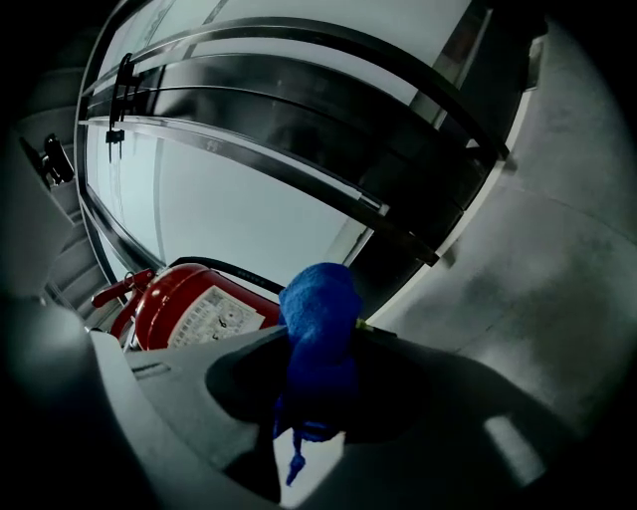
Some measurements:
Distance of the bunched blue cloth at (319, 300) relative to the surface at (294, 373)?
=> 1.8 inches
What's the depth to the bunched blue cloth at (319, 300)?
=> 3.6 inches
depth from camera for the surface at (448, 286)
=> 9.4 inches
Find the depth of the surface at (447, 266).
=> 10.2 inches
